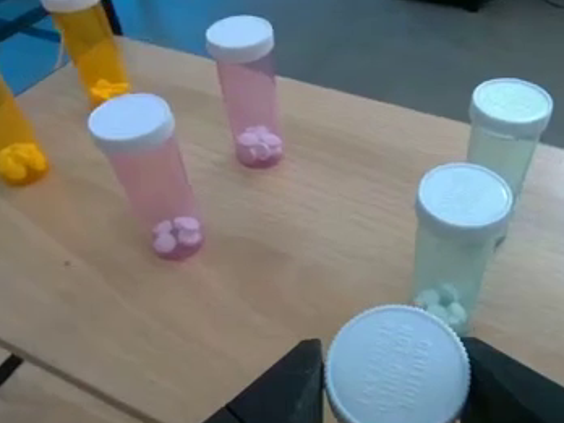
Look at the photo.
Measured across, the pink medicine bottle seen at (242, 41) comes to 2cm.
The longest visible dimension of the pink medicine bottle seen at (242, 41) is 6cm.
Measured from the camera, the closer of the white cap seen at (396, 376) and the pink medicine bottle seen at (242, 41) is the white cap.
